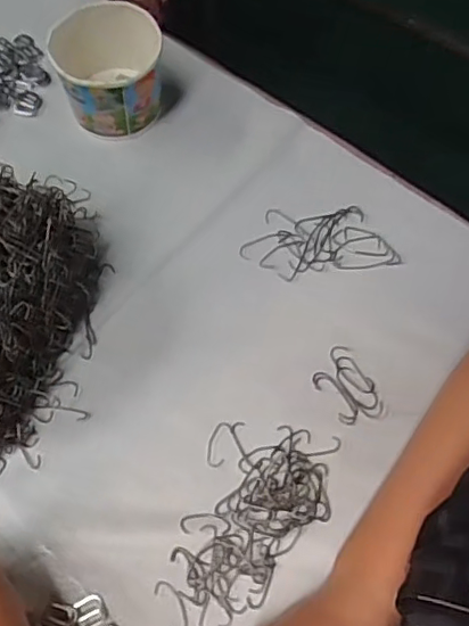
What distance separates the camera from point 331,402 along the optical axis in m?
0.463

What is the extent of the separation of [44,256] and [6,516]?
176 mm

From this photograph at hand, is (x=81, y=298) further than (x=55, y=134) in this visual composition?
No

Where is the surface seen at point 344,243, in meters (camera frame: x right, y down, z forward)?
(0.088, -0.057, 0.521)

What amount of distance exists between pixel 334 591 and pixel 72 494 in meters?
0.180

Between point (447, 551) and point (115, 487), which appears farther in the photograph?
point (115, 487)

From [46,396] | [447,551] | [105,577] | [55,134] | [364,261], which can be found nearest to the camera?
[447,551]

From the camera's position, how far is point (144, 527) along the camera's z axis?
0.423 metres

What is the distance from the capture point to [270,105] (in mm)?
571

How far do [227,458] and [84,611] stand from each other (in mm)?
132

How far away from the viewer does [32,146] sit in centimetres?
55.5

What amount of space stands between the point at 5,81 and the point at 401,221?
1.225 ft

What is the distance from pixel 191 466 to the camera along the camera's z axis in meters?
0.441

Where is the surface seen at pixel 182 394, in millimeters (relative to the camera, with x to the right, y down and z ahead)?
(-38, 59, 462)

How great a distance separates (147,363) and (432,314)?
21.6 centimetres

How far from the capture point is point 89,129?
1.820 feet

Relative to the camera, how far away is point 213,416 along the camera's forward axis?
456 millimetres

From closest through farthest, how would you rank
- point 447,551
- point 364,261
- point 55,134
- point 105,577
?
point 447,551
point 105,577
point 364,261
point 55,134

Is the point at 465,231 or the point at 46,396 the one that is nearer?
the point at 46,396

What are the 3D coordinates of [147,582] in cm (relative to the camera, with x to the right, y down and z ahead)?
(-5.6, 17.2, 41.0)

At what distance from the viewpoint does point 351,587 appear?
0.370 metres

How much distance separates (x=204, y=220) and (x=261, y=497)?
0.742 ft

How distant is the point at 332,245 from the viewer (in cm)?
52.1
